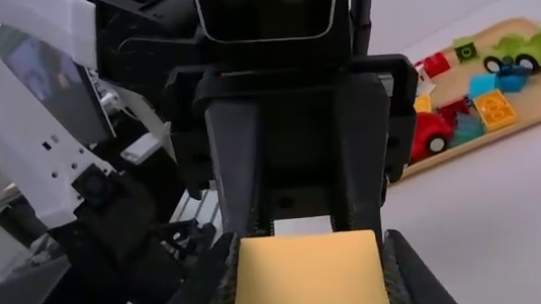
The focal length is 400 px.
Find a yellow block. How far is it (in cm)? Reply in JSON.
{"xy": [310, 281], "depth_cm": 8.1}
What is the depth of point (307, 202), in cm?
17.0
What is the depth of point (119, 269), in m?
0.38
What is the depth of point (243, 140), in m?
0.13
